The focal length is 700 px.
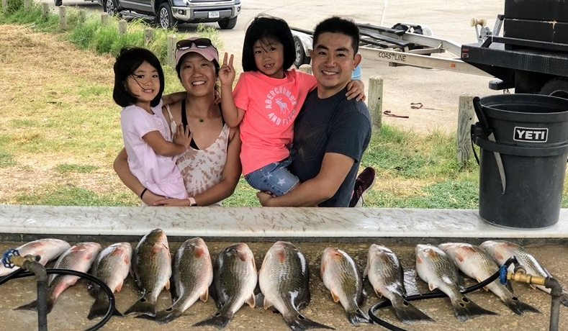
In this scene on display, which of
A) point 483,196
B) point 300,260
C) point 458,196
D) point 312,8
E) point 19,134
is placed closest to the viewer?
point 300,260

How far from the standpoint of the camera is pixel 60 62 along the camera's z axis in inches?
541

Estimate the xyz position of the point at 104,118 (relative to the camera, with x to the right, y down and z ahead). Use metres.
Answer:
(-2.61, -0.69, 10.14)

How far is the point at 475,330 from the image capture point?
9.00 feet

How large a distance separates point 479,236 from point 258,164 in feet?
4.35

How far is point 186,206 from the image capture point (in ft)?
12.8

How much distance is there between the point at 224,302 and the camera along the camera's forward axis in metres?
2.84

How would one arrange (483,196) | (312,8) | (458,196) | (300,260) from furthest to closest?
(312,8), (458,196), (483,196), (300,260)

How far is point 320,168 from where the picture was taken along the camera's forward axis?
3.96 meters

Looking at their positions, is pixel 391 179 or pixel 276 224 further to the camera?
pixel 391 179

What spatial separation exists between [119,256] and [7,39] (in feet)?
46.5

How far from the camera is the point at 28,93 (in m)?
11.6

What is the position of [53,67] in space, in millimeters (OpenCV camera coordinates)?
(-4435, -1878, 13422)

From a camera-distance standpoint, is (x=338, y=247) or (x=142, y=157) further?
(x=142, y=157)

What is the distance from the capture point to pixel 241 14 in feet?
67.3

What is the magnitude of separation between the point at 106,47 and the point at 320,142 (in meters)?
11.3

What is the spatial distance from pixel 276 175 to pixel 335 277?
1.23m

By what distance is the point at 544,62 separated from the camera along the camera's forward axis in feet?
23.7

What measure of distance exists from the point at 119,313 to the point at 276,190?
5.00 ft

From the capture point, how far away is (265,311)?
2883mm

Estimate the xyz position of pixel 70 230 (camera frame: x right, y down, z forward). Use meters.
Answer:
(-1.07, 0.33, 3.49)

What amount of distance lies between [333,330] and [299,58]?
9419mm

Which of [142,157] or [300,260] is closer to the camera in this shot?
[300,260]
